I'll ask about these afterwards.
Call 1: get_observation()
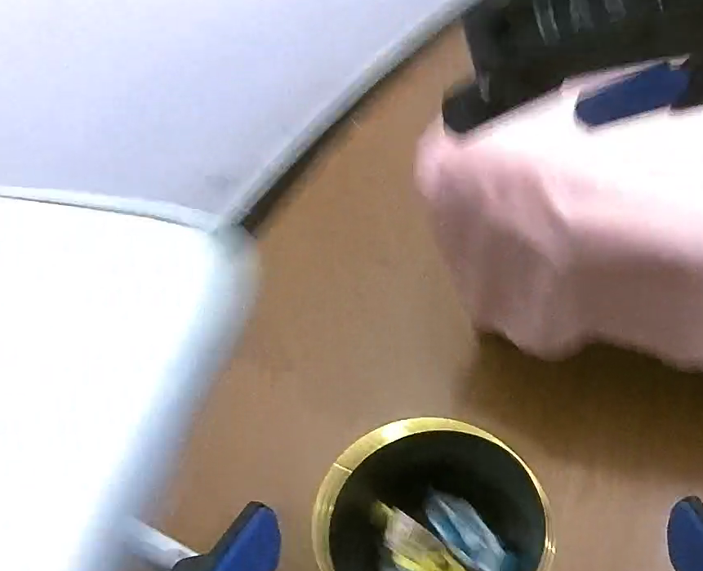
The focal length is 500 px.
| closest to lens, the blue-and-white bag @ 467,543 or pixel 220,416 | the blue-and-white bag @ 467,543 |
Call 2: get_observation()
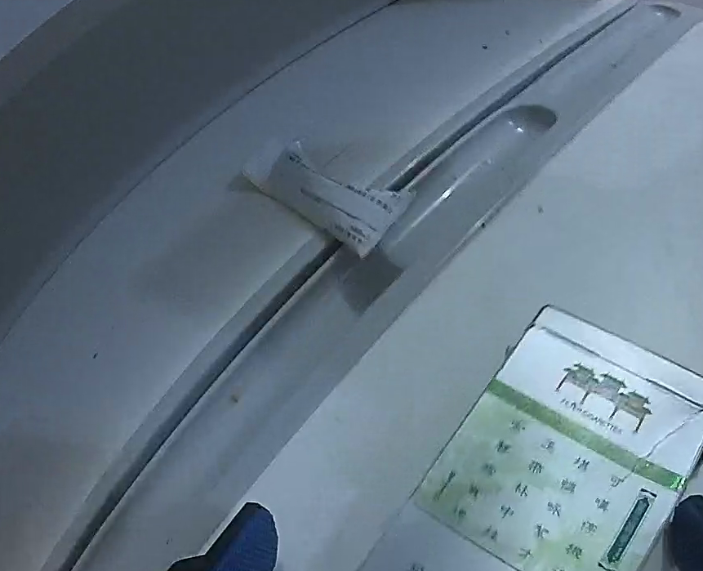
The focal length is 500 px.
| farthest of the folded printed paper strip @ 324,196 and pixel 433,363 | the folded printed paper strip @ 324,196 |
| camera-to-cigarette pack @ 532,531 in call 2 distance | 9.4 cm |
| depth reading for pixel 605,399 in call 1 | 79.7 cm |
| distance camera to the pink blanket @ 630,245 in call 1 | 51.3 cm |
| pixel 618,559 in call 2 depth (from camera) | 8.3 cm |
